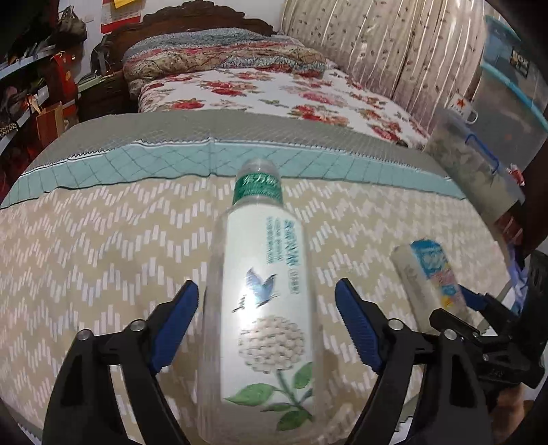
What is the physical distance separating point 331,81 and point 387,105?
1.435ft

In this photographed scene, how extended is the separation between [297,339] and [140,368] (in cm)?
5.8

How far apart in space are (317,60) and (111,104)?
5.163 feet

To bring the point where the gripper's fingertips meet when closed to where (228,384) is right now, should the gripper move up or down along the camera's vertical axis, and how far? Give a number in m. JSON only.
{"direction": "down", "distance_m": 0.022}

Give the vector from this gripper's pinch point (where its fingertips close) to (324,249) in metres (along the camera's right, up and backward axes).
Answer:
(0.055, 0.015, -0.071)

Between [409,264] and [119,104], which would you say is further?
[119,104]

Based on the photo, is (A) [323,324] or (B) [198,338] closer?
(B) [198,338]

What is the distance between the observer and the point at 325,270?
18.6 centimetres

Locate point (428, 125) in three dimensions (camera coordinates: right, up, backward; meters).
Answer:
(1.062, 0.695, -0.969)

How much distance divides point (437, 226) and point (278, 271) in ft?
1.150

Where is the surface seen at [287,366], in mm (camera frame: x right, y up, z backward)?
(7, -50, -66)

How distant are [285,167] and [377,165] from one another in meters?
0.211

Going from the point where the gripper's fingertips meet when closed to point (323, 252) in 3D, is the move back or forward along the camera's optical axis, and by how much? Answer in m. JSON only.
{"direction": "forward", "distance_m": 0.068}

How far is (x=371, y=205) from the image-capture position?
26.7 cm

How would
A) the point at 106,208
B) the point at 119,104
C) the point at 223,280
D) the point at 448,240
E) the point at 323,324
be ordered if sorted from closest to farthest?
the point at 223,280, the point at 323,324, the point at 106,208, the point at 448,240, the point at 119,104

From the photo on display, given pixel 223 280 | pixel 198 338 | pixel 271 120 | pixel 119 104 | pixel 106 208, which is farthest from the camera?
pixel 119 104

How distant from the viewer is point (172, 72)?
32.59 inches

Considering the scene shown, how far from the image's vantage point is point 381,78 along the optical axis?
1.095 meters

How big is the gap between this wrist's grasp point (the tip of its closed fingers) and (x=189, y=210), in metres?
0.115

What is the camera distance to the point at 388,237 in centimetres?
23.3

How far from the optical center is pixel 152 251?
0.530 ft

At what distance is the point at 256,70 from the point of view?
104.5cm

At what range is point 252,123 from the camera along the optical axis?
0.362 m

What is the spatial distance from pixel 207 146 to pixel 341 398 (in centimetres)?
33.2

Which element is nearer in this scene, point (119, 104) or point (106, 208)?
point (106, 208)

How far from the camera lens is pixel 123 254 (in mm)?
153

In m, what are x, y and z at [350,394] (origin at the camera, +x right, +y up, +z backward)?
(0.065, -0.130, -0.120)
